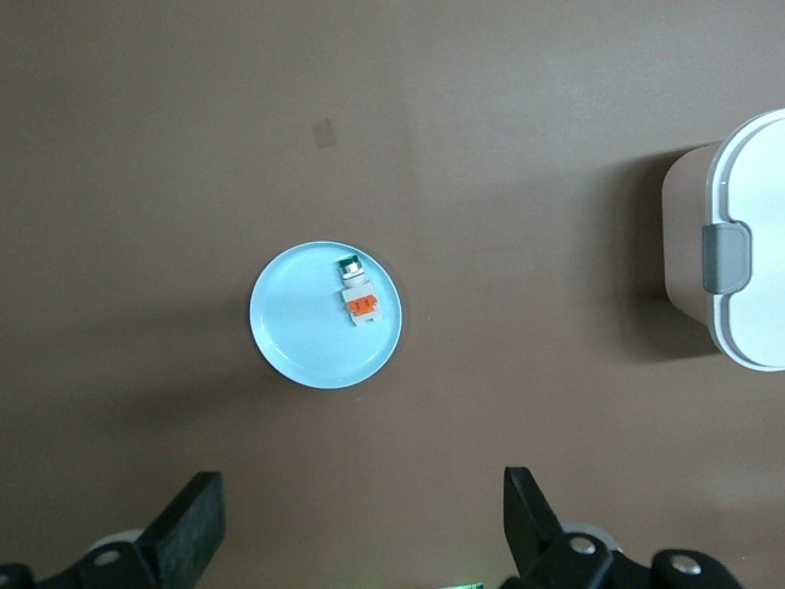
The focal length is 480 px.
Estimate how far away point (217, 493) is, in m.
0.144
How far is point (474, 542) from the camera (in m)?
0.661
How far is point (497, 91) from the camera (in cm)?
53.5
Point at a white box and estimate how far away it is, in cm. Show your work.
Location: (735, 246)
Opposite edges: (723, 141), (723, 351)
Apparent span = 351 − 141 = 210 px
Real span ≈ 19.3 cm
Depth = focal length × real span ÷ apparent span = 480 × 19.3 ÷ 210 = 44.1 cm
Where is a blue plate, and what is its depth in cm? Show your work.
Location: (301, 324)
Opposite edges: (271, 260), (380, 369)
Apparent span = √((380 − 271)² + (369 − 260)²) = 154 px
Real span ≈ 18.6 cm
Depth = focal length × real span ÷ apparent span = 480 × 18.6 ÷ 154 = 58.0 cm
